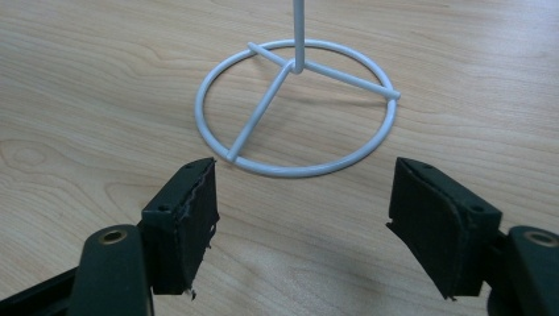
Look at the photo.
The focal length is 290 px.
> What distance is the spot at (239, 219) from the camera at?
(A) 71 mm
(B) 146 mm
B
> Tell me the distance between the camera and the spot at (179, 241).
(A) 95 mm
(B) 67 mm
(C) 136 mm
B
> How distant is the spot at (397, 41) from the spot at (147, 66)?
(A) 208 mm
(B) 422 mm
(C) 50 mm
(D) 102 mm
A
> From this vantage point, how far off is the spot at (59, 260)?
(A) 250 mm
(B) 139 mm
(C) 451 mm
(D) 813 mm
B
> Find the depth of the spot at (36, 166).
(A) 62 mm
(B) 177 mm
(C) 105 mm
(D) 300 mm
B
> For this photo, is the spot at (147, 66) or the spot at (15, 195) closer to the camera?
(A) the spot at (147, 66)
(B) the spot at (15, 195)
B
